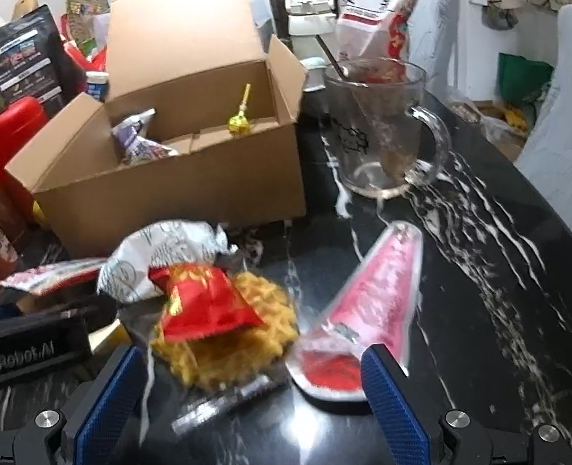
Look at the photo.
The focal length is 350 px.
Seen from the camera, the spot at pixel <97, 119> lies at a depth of forty centimetres.
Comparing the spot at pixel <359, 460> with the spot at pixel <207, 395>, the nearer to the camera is the spot at pixel <359, 460>.
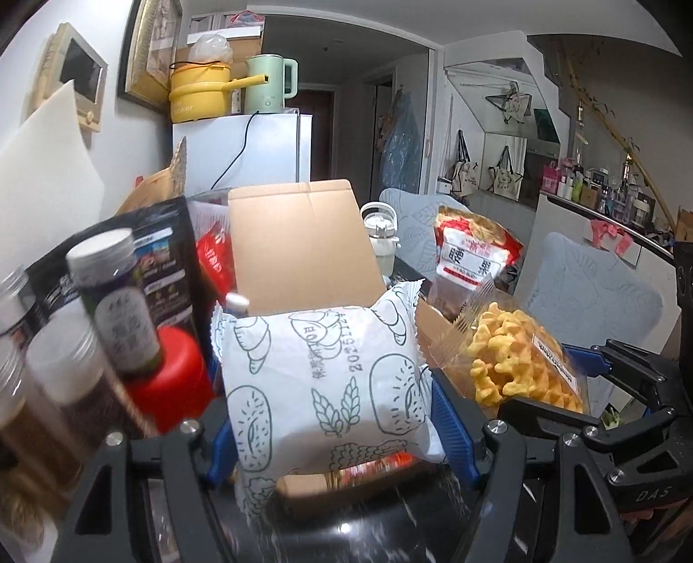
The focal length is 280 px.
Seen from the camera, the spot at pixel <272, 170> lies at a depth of ninety-three centimetres.
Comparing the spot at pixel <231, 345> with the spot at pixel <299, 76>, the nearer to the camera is the spot at pixel <231, 345>.
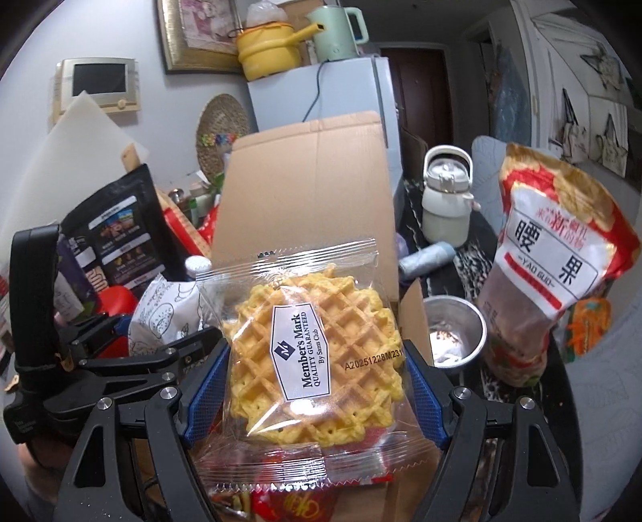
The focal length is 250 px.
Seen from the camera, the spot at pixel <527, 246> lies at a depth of sixteen centimetres.
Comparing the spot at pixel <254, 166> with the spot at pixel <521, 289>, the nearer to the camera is the spot at pixel <521, 289>.
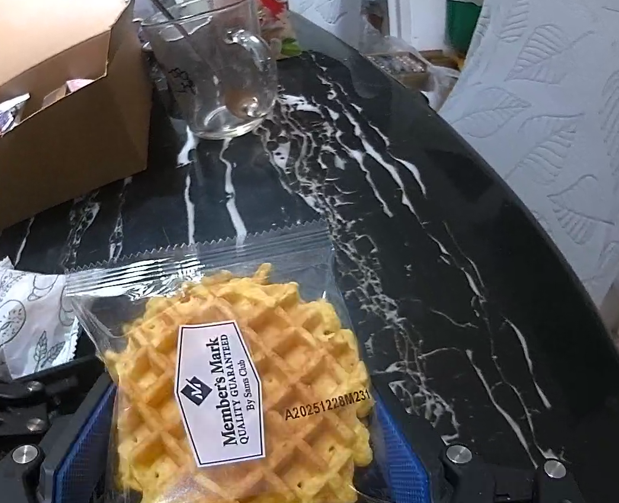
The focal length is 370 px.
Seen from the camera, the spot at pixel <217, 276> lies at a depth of thirteen centimetres.
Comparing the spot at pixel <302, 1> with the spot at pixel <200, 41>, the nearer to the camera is the spot at pixel <200, 41>.
